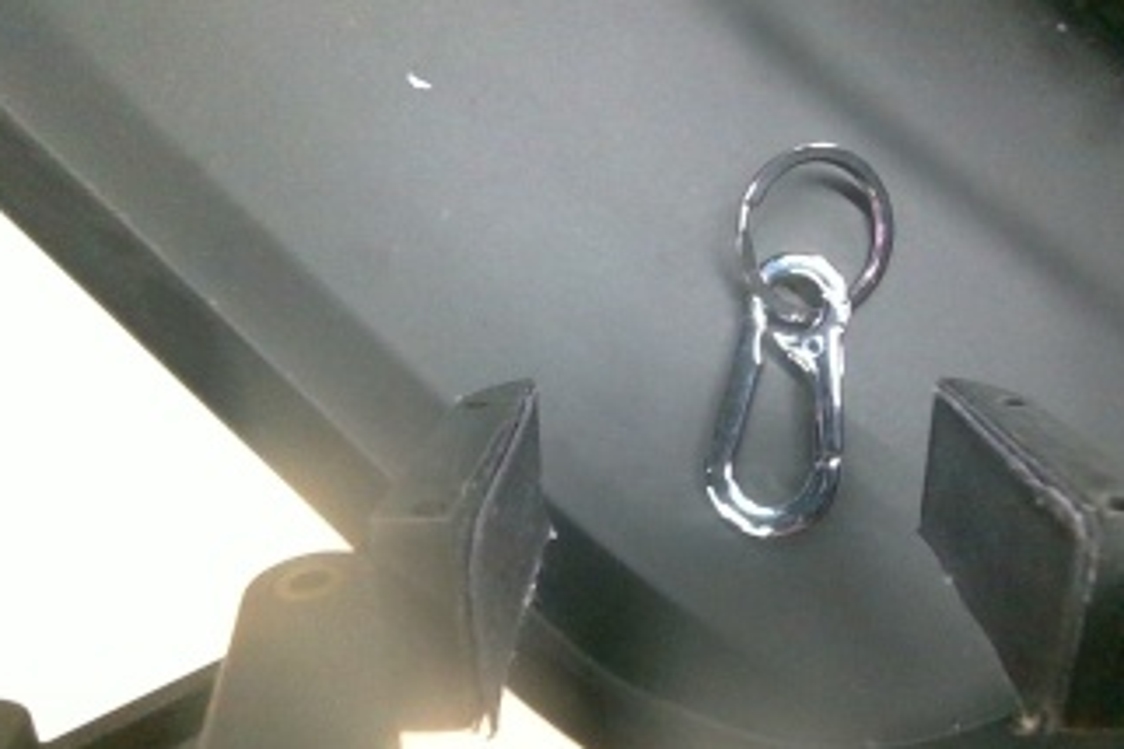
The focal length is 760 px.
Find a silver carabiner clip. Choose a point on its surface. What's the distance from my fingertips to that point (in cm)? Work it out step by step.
Where the fingertips would meet: at (727, 435), depth ~ 11.2 cm
Silver carabiner clip: at (810, 344), depth ~ 13.9 cm
Ahead = object depth - fingertip depth = 13.9 - 11.2 = 2.7 cm
Right of the fingertips ~ 1.7 cm
Down from the fingertips ~ -1.5 cm
Straight-line distance = sqrt(ahead**2 + right**2 + down**2) = sqrt(2.7**2 + 1.7**2 + (-1.5)**2) = 3.5 cm
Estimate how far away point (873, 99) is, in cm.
14.0
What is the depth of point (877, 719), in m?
0.137
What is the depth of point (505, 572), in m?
0.082
